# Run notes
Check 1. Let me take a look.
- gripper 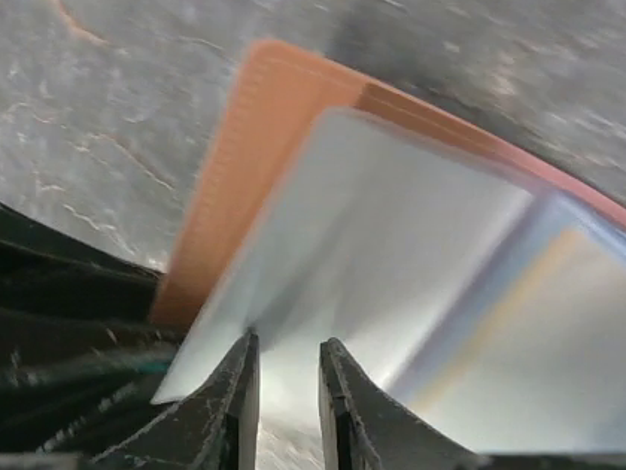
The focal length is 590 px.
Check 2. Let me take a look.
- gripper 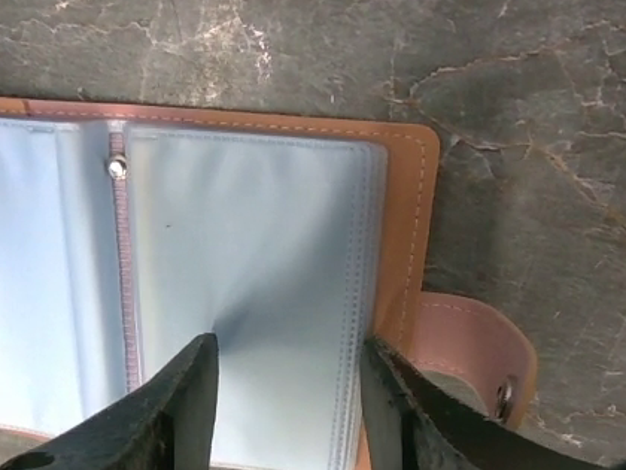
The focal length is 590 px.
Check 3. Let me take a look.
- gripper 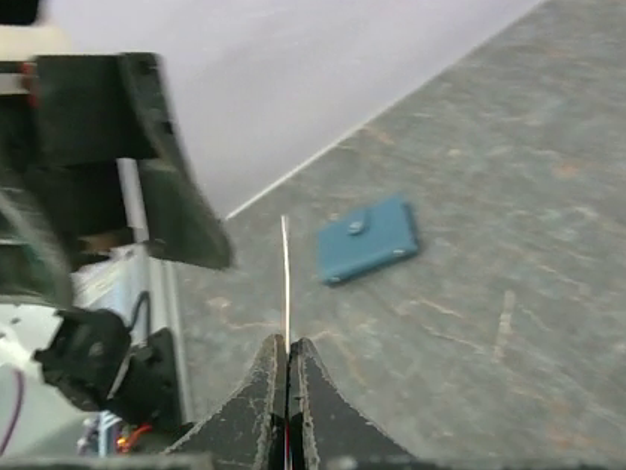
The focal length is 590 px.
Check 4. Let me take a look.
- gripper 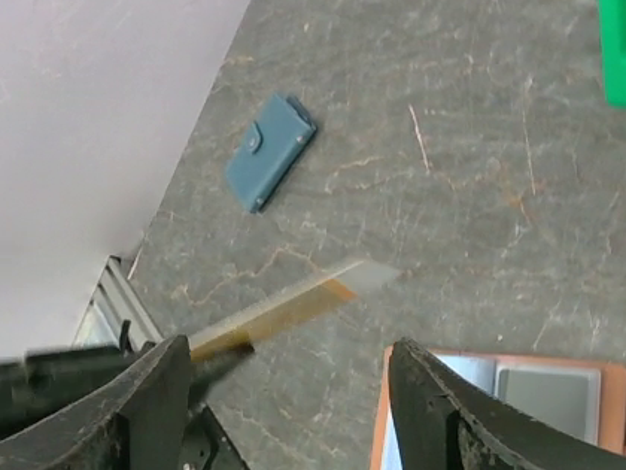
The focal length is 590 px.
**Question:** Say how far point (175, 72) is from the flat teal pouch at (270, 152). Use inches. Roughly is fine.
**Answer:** 12 inches

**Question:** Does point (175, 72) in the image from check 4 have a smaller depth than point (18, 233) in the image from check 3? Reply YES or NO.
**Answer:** NO

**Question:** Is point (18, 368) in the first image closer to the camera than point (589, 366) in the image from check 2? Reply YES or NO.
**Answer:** YES

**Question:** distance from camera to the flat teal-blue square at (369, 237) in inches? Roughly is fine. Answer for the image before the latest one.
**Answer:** 24 inches

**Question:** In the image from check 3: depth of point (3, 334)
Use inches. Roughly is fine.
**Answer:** 20 inches

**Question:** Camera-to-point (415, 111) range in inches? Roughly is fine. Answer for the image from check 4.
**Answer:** 18 inches

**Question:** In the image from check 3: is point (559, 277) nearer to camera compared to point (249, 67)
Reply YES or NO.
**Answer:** YES

